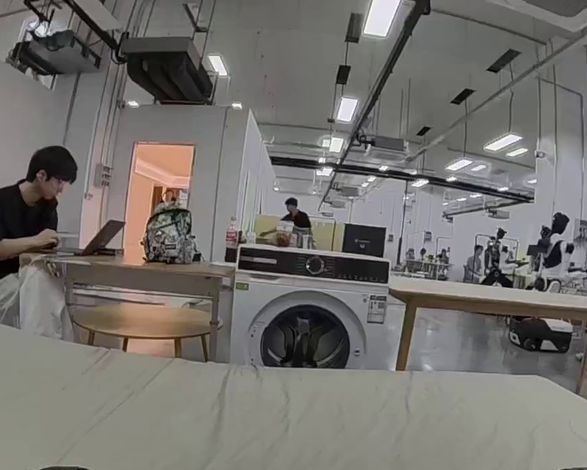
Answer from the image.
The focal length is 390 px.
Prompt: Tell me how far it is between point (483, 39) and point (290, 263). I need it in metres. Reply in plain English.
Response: About 7.2 m.

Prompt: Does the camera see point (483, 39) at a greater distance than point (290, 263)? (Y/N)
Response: Y

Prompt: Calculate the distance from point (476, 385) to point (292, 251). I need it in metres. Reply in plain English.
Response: That's roughly 0.8 m.

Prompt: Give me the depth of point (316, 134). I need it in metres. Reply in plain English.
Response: It's about 8.7 m away.

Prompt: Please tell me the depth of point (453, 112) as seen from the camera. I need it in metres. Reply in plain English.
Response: Looks like 8.6 m.

